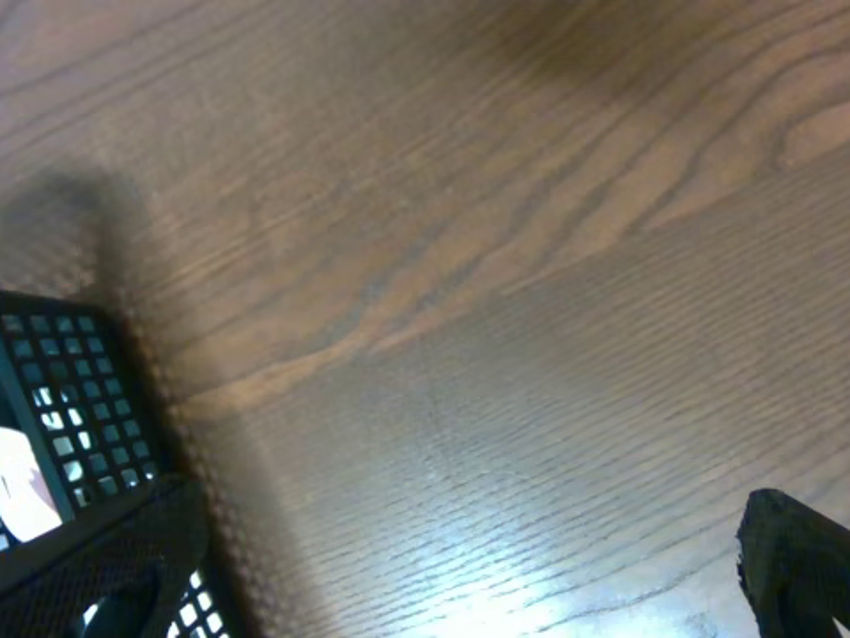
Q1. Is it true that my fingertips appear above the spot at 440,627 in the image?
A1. yes

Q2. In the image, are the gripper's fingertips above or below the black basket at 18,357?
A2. below

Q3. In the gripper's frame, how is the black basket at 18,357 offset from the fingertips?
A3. left: 20.0 cm / down: 5.0 cm / forward: 14.8 cm

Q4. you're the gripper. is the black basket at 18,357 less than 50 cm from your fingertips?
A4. yes

